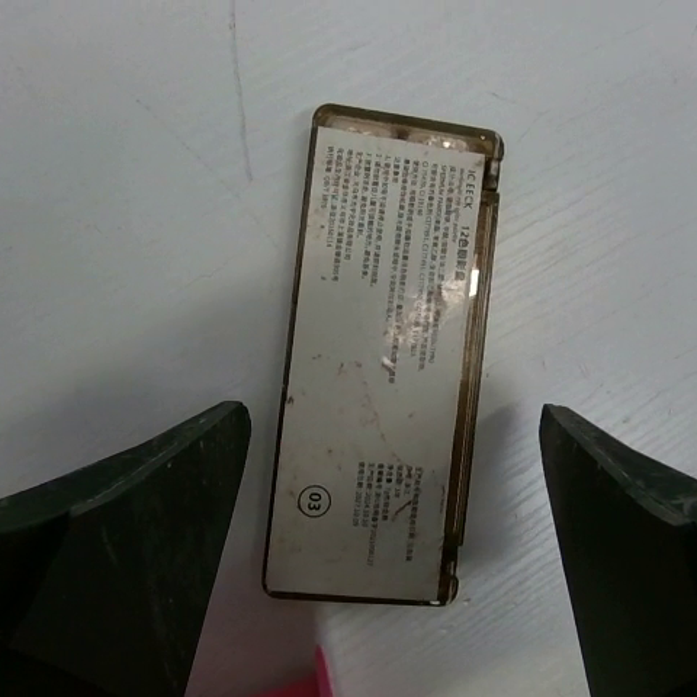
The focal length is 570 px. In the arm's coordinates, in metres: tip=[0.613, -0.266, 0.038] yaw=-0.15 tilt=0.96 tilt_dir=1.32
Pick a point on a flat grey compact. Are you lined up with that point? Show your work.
Flat grey compact: at (386, 356)
Going straight down, the gripper lands at: (391, 418)
Gap right in the picture ≈ -0.001 m
Gap up in the picture ≈ 0.016 m
Picture right, in the arm's axes = (cos(yaw), sin(yaw)) = (cos(-0.15), sin(-0.15)) = (0.989, -0.149)
Picture up, in the arm's axes = (-sin(yaw), cos(yaw)) = (0.149, 0.989)
Move = gap right * picture right + gap up * picture up = -0.001 * (0.989, -0.149) + 0.016 * (0.149, 0.989) = (0.001, 0.016) m
Target = tip + move = (0.613, -0.266) + (0.001, 0.016) = (0.614, -0.250) m
Length of the move = sqrt(0.001^2 + 0.016^2) = 0.016 m
Lined up (within 0.02 m)? 0.016 < 0.02, so yes
